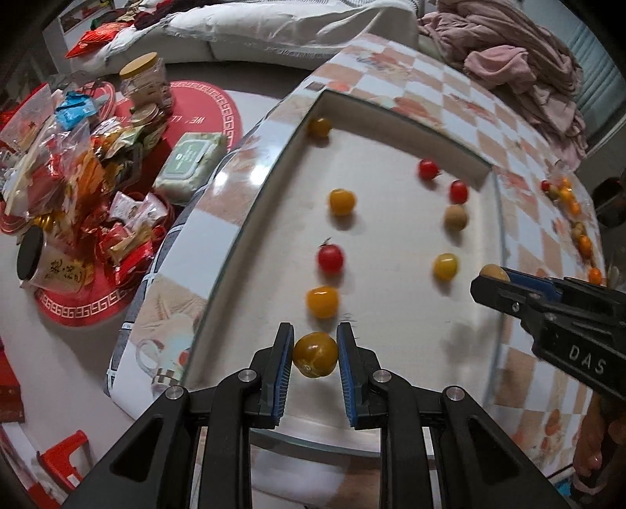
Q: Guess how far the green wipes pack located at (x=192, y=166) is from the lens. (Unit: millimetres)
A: 346
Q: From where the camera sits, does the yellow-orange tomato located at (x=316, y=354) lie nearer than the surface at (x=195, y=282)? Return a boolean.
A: true
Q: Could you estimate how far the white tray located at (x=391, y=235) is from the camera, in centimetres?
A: 19.1
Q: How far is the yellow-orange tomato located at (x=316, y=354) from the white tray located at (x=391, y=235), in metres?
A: 0.121
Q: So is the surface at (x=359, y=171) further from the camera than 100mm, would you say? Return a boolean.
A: true
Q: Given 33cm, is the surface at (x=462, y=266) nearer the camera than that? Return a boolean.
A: true
